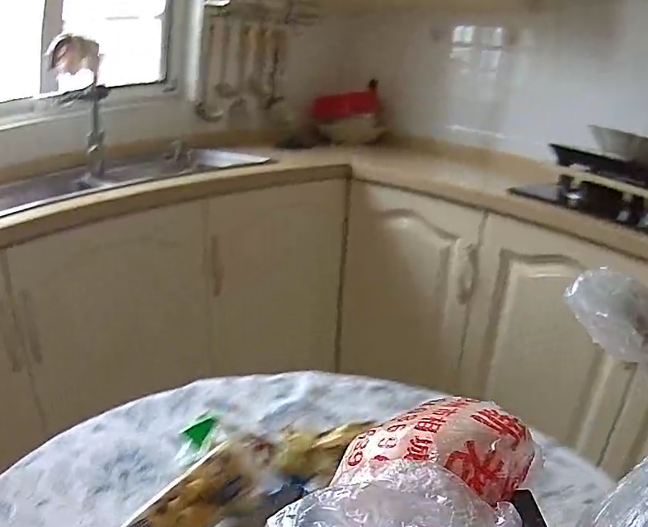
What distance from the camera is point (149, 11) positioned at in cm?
155.6

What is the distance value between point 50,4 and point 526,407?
5.700 feet

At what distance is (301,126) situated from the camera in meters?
1.93

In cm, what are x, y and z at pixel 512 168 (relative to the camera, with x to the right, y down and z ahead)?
(58.0, -31.8, 159.1)

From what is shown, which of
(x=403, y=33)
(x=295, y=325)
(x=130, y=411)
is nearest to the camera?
(x=130, y=411)

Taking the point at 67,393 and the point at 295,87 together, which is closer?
the point at 67,393

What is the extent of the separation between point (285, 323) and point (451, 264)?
45.5 cm

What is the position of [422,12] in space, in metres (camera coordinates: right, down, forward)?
(0.316, -0.932, 1.762)

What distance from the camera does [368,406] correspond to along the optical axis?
1.561 feet

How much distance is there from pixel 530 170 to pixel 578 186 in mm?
407

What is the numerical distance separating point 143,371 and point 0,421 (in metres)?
0.34

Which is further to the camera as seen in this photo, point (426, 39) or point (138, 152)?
point (426, 39)

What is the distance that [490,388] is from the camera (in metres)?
1.21

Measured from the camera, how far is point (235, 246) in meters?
1.20

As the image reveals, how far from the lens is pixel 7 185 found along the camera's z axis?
1.20 meters

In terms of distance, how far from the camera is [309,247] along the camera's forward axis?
1367 mm

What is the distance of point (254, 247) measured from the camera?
48.71 inches

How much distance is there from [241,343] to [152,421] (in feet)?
2.76

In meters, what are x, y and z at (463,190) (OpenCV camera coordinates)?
(0.306, -0.171, 1.157)

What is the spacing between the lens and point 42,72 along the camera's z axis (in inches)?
52.78

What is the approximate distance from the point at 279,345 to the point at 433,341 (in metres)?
0.40

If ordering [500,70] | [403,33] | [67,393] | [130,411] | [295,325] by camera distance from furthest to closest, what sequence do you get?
[403,33], [500,70], [295,325], [67,393], [130,411]
